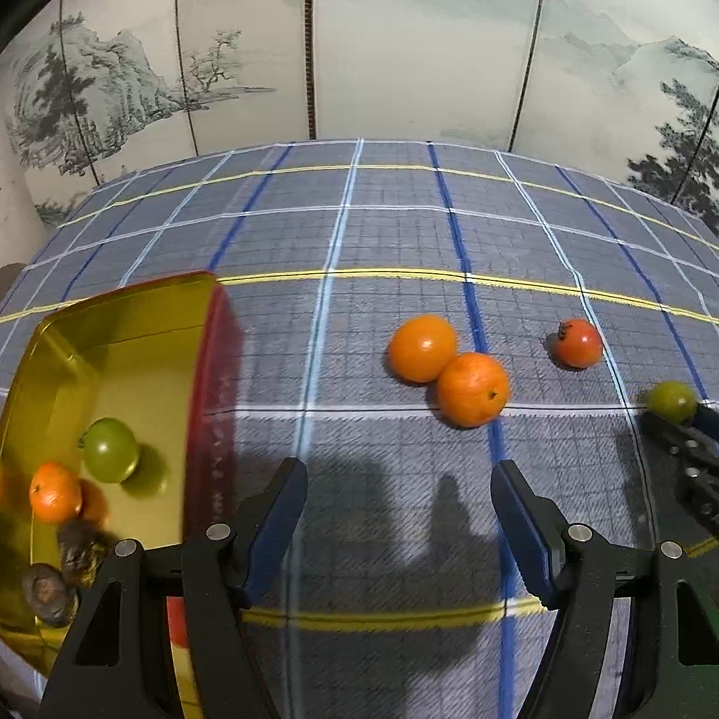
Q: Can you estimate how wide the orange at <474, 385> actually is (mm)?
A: 35
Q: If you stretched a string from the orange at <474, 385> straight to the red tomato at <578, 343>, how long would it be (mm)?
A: 85
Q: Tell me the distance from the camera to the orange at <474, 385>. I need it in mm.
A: 160
